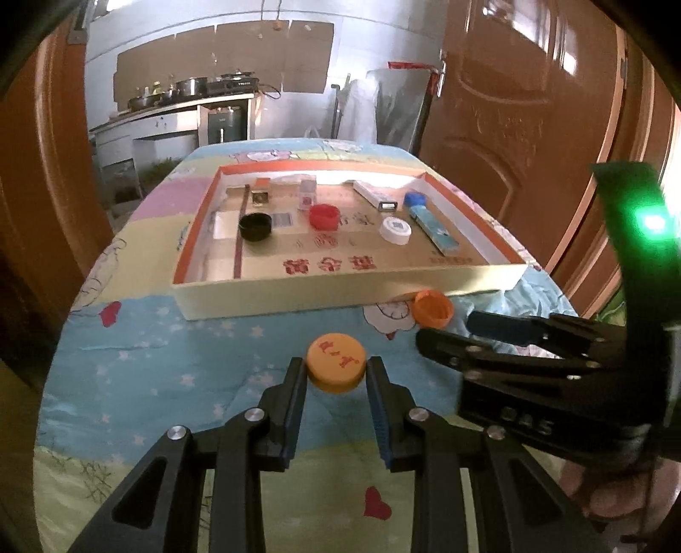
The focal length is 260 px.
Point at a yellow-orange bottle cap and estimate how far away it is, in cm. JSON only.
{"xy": [336, 362], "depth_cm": 12.0}
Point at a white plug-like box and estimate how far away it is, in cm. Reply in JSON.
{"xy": [377, 198], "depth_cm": 28.4}
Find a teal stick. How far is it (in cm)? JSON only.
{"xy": [436, 228], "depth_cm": 25.7}
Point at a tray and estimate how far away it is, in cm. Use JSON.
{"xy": [277, 300], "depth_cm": 16.3}
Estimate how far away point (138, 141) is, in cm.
112.2
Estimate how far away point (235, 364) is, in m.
0.142
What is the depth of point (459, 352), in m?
0.124
